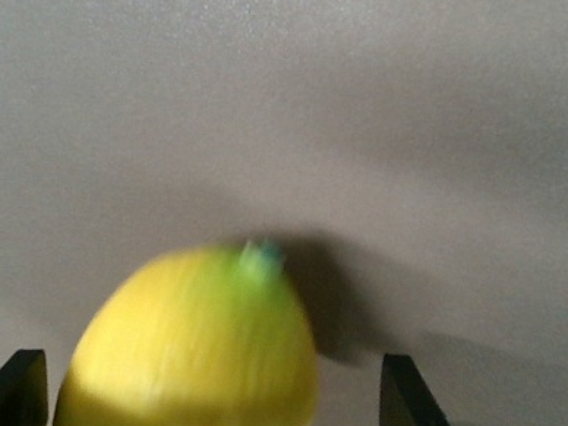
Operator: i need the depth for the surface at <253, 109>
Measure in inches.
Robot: 6.0 in
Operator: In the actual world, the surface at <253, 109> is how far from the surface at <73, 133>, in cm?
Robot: 5.7 cm
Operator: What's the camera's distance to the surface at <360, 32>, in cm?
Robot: 14.2 cm
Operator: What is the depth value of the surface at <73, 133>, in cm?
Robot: 16.7 cm
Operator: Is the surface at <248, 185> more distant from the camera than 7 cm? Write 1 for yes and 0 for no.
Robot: 1
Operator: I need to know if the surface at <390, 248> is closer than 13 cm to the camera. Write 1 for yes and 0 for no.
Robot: 0
